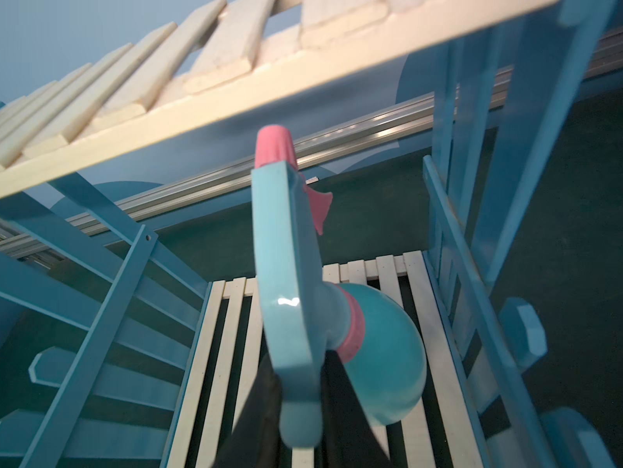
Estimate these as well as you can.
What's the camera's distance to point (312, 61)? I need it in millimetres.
62 millimetres
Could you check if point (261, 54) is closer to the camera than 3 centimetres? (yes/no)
no
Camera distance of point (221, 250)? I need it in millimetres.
431 millimetres
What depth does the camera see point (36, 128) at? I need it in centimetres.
8.8 centimetres
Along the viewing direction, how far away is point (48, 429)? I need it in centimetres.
16.9 centimetres
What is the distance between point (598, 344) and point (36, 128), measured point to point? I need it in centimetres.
38.8 centimetres
